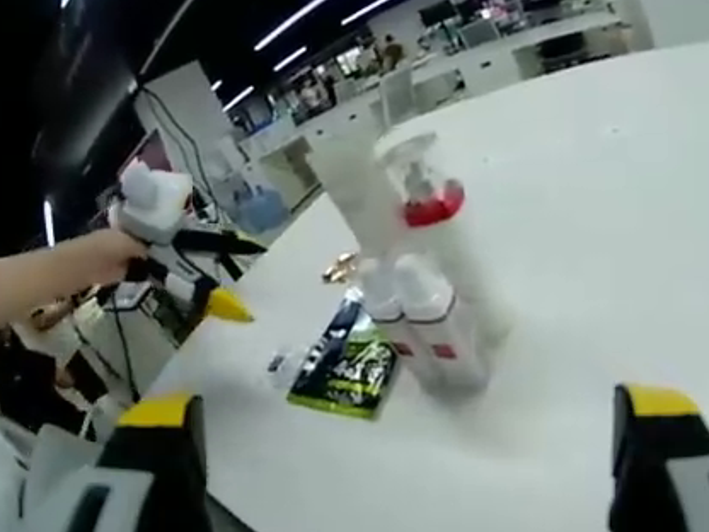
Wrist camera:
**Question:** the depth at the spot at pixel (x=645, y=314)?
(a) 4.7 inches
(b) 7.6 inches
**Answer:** (b)

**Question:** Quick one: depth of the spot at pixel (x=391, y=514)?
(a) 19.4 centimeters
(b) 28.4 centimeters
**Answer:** (a)

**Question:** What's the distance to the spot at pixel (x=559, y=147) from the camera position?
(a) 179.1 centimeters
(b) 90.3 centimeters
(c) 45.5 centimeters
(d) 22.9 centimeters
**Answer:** (c)

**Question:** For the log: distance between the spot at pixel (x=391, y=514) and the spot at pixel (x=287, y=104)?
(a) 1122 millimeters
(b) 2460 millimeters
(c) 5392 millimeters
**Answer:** (c)

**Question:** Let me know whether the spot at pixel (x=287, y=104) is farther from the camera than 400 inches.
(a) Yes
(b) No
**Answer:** (b)

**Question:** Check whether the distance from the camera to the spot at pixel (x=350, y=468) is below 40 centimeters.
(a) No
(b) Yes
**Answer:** (b)

